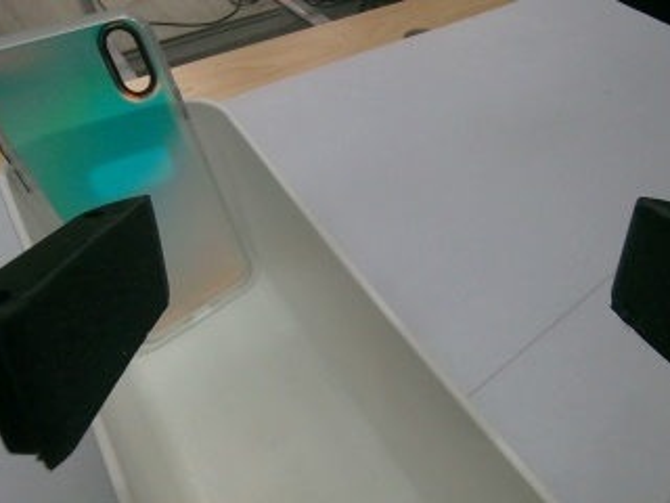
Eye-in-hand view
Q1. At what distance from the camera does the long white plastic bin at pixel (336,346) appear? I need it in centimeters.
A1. 23.1cm

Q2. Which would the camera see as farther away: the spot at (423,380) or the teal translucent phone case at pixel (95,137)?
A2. The teal translucent phone case at pixel (95,137)

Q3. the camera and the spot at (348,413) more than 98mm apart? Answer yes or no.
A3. Yes

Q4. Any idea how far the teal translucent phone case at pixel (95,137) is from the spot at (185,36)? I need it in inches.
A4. 72.5in

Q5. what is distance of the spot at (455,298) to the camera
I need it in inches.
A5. 10.6in

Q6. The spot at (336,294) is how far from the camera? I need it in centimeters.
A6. 19.3cm

